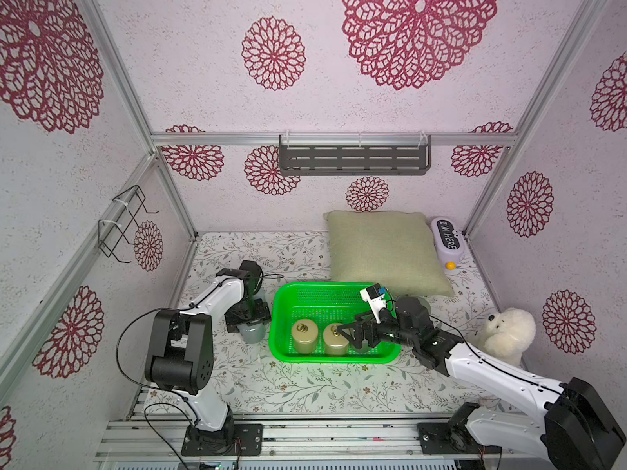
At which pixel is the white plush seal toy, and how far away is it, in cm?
(506, 334), 74.0 cm
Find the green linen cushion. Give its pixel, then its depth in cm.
(394, 248), 100.9 cm
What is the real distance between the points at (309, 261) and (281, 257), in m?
0.113
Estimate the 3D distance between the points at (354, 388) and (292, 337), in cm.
23.1
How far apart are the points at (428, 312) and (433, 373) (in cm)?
35.4
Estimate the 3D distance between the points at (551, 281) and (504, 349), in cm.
28.9
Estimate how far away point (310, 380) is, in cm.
85.7
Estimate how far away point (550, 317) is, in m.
0.855
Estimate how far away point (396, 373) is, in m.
0.870
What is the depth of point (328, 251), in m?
1.175
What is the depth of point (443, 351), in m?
0.588
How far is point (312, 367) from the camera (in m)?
0.878
